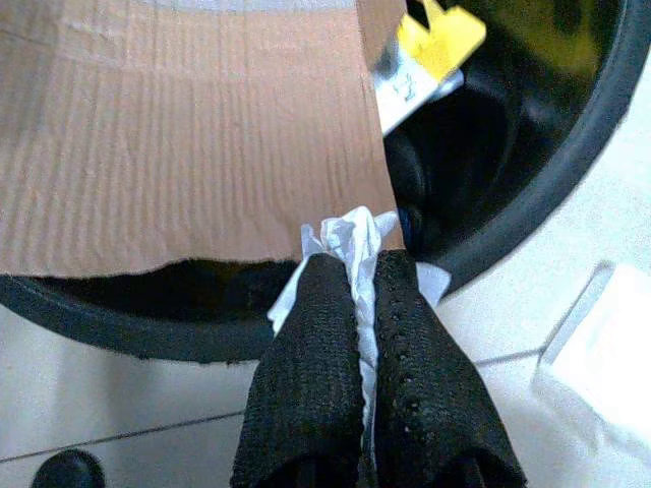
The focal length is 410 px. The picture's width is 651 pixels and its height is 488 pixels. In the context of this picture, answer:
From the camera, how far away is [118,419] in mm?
411

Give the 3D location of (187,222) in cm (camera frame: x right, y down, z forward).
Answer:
(-5.3, -0.7, 15.8)

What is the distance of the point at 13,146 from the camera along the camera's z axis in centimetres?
14.8

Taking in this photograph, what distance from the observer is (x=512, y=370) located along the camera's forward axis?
1.254 feet

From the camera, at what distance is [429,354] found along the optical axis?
0.06 meters

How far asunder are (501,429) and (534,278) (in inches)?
14.46

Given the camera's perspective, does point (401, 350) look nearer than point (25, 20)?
Yes

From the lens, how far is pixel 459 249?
0.11m

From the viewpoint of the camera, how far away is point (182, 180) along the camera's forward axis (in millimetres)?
167

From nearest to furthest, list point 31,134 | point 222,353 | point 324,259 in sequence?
point 324,259, point 222,353, point 31,134

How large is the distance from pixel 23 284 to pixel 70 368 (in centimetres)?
36.6

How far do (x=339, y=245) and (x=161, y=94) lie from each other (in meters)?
0.14

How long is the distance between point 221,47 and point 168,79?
34 millimetres

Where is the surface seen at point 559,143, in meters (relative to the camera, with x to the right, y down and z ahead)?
(0.071, -0.030, 0.124)

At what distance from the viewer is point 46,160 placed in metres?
0.15

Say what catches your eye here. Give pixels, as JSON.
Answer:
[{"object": "crumpled white tissue", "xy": [350, 254]}]

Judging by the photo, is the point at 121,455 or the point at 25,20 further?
the point at 121,455

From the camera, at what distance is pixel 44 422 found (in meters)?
0.42
